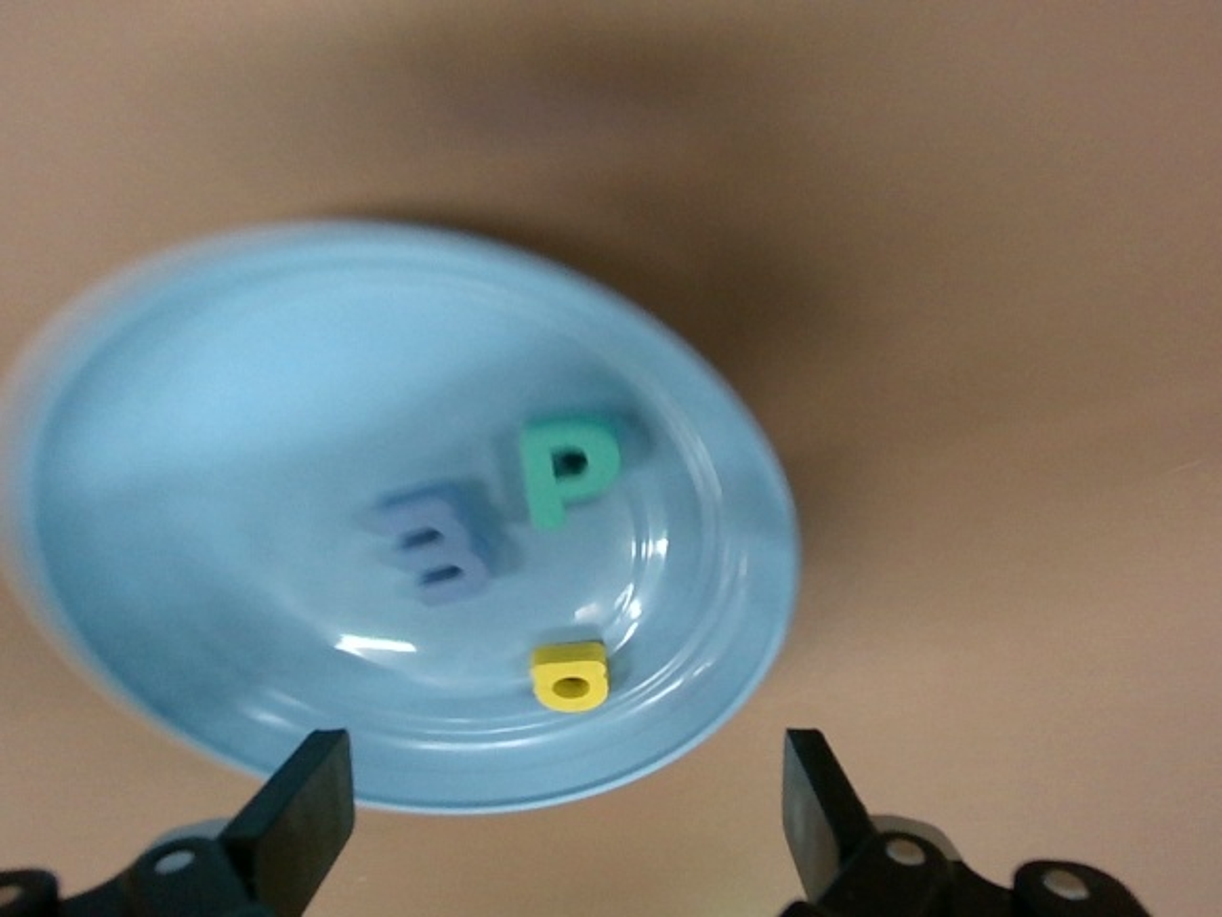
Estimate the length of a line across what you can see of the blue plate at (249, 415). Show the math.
Physical size ≈ 18.8 cm
Opposite edges: (21, 408), (788, 624)
Size in the image = sqrt((788 - 21)^2 + (624 - 408)^2) = 797 px
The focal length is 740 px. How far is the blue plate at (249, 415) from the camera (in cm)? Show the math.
Depth = focal length * physical size / size in the image = 740 * 18.8 / 797 = 17.5 cm
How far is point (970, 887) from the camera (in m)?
0.103
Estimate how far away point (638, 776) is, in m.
0.238
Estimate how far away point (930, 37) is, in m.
0.149
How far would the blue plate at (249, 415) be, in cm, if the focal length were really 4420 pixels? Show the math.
Depth = focal length * physical size / size in the image = 4420 * 18.8 / 797 = 104.3 cm
